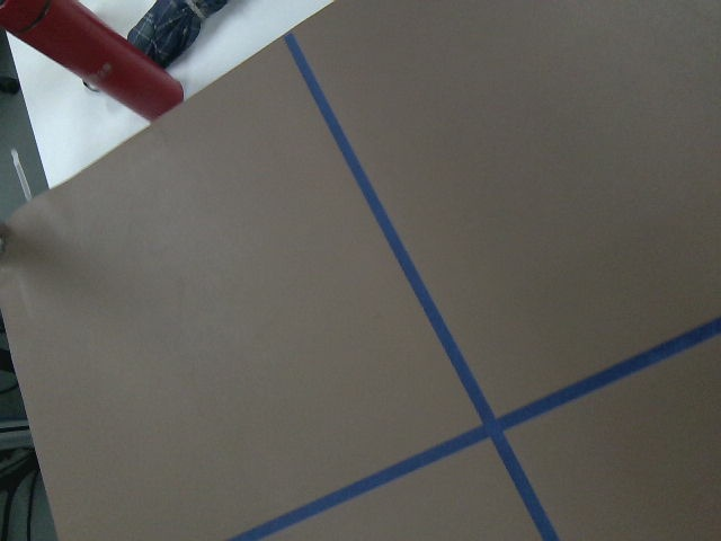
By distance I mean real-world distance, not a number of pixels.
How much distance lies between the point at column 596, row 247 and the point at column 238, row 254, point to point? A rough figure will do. 29 cm.
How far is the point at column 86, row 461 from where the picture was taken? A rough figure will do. 47 cm.
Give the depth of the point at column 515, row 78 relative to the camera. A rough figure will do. 41 cm.
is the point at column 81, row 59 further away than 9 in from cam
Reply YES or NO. YES.
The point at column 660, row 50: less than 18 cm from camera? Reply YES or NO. NO.
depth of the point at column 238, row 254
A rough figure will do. 46 cm.
